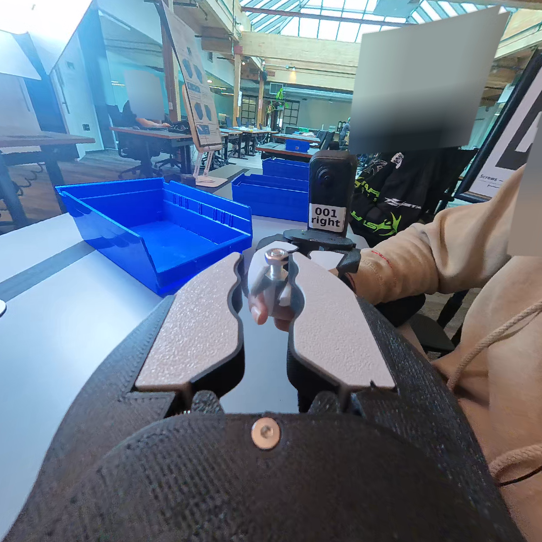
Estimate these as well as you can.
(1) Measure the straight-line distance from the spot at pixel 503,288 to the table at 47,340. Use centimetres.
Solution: 50.8
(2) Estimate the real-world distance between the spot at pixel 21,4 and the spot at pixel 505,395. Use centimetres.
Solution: 86.3
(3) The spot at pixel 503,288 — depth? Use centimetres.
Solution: 25.5
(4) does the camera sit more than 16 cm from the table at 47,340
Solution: yep
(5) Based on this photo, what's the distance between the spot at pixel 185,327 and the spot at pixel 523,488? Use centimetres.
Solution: 28.0
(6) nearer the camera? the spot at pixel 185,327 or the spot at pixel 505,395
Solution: spot at pixel 185,327
